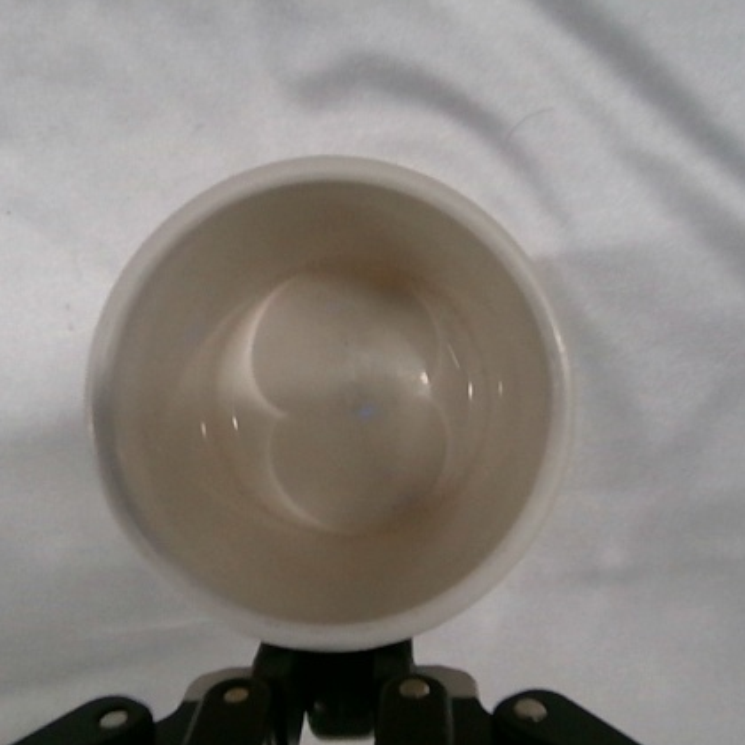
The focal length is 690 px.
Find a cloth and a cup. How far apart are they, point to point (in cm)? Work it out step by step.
Cloth: pixel (708, 141), depth ≈ 25.2 cm
Cup: pixel (330, 389), depth ≈ 20.6 cm
Offset across the image ≈ 16.4 cm
Depth offset = 25.2 − 20.6 = 4.6 cm
Distance = √(offset across the image² + depth offset²) = √(16.4² + 4.6²) = 17.0 cm
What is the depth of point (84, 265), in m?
0.279
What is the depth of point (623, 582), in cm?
27.0
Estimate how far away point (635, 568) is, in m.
0.269
